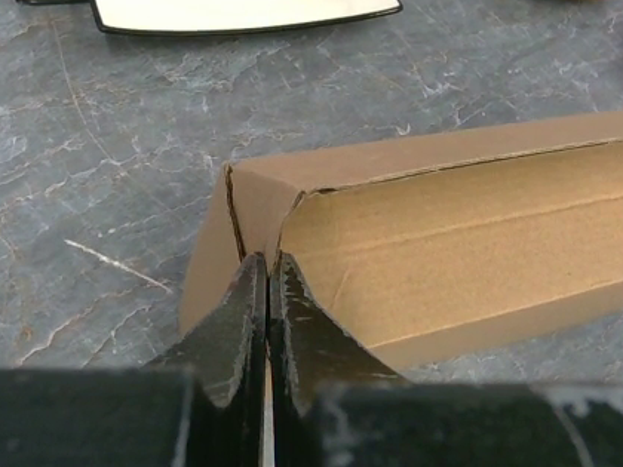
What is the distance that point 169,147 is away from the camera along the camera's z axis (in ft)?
1.200

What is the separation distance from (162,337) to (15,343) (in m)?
0.077

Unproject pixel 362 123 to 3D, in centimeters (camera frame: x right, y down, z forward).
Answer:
(3.6, -7.9, 41.5)

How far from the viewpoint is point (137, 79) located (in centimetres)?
37.6

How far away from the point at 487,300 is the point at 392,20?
0.335 m

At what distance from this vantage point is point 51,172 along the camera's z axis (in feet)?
1.108

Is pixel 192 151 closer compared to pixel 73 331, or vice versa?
pixel 73 331

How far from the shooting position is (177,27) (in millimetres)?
359

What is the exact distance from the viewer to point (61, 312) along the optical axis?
313 mm

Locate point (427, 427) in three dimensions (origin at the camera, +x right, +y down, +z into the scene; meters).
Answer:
(0.006, 0.011, 0.033)

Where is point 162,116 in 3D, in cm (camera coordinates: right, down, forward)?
(-9.8, -7.7, 37.1)

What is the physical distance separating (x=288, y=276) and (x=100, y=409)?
91 millimetres

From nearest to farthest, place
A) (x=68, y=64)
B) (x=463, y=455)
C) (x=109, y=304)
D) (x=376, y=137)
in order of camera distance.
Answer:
(x=463, y=455), (x=109, y=304), (x=68, y=64), (x=376, y=137)

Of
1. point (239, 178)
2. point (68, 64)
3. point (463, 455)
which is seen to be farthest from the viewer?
point (68, 64)

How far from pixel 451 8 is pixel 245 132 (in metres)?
0.225

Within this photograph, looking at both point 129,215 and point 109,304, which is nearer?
point 109,304

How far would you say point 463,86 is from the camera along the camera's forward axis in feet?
1.492

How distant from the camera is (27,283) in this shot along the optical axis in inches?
12.31

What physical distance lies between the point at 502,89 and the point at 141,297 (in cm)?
32.1

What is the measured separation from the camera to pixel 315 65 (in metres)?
0.421

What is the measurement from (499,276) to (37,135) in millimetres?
284

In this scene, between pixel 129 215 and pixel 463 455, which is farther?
pixel 129 215

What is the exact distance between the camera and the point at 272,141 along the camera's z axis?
38.8 cm
